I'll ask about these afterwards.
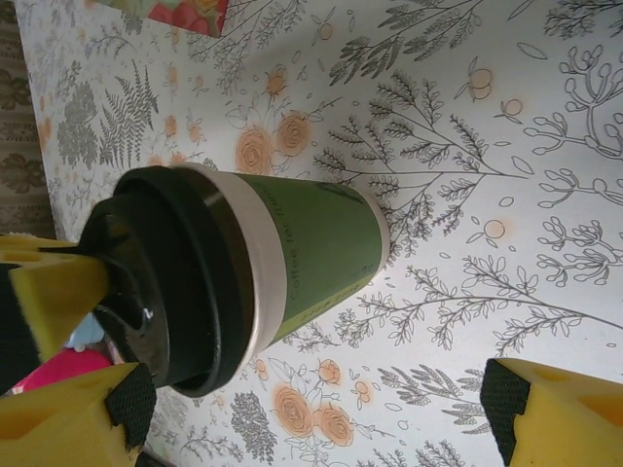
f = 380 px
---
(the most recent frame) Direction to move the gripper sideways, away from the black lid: right.
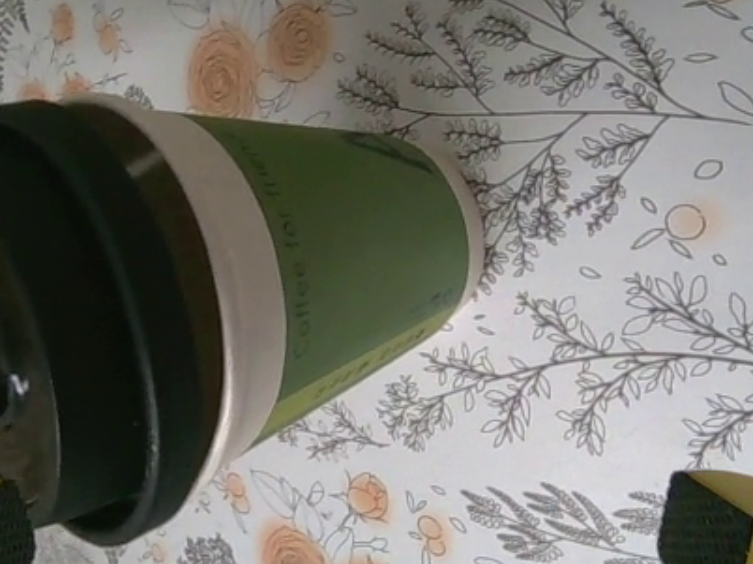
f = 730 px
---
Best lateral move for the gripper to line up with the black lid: left.
